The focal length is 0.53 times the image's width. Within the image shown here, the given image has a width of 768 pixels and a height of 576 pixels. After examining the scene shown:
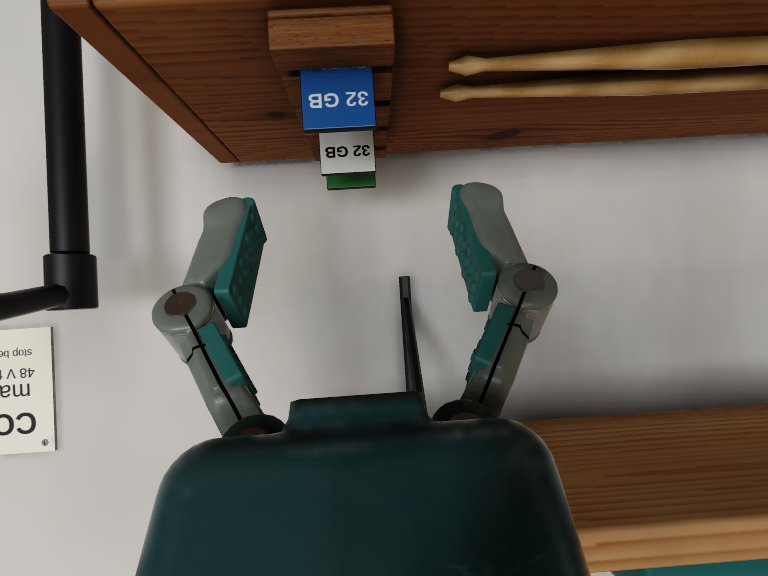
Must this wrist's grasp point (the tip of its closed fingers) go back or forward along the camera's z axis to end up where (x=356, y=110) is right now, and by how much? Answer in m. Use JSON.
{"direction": "forward", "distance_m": 0.087}

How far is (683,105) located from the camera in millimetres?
316

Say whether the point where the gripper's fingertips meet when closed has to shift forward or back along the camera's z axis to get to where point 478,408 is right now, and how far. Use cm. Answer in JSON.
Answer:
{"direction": "back", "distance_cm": 4.4}

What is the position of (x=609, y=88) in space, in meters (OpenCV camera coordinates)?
(0.138, -0.122, 0.259)

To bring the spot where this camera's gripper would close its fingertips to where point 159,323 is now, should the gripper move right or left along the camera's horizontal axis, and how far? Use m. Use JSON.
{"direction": "left", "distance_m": 0.039}

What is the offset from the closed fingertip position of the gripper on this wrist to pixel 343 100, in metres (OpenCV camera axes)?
(-0.012, -0.073, 0.087)

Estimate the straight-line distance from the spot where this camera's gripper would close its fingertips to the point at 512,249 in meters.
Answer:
0.04

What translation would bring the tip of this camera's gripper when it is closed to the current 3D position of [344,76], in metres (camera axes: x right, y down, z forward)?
(-0.011, -0.085, 0.087)

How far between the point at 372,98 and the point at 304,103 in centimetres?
3.3

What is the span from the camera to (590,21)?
210 mm

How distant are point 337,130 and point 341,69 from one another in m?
0.03

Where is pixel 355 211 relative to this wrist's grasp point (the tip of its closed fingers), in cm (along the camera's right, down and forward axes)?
(-1.9, -5.3, 27.3)

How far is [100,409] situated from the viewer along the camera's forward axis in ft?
1.25

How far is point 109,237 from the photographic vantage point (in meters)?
0.39

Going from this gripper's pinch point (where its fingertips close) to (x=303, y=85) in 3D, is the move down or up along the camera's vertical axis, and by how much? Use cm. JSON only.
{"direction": "up", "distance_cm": 8.1}

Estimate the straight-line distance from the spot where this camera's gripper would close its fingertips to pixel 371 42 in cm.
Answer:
11.4

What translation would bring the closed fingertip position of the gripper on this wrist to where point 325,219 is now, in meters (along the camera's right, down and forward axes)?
(-0.046, -0.046, 0.272)

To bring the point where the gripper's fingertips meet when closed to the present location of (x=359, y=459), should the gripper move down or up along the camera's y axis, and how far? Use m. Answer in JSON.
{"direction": "down", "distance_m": 0.041}

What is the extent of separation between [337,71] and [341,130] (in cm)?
2.8

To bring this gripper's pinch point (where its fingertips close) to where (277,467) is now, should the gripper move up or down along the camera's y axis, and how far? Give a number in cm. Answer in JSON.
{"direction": "down", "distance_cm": 4.2}
